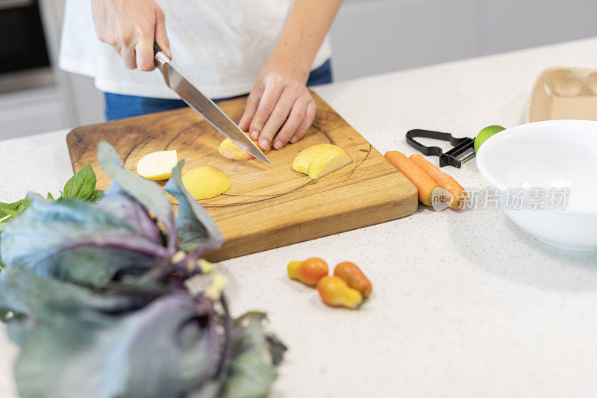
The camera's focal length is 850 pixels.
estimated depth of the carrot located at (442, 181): 110 centimetres
